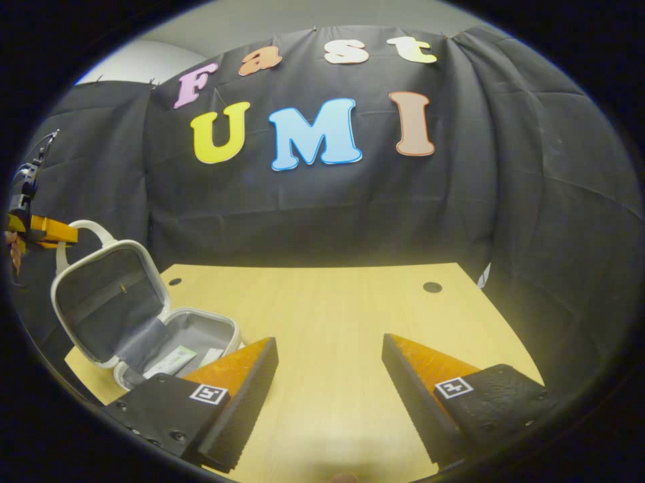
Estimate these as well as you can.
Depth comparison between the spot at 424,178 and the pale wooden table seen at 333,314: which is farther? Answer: the spot at 424,178
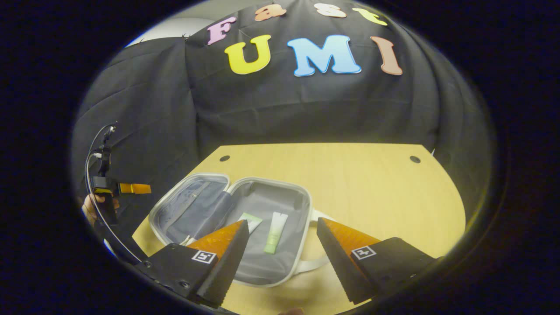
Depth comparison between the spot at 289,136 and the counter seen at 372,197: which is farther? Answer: the spot at 289,136
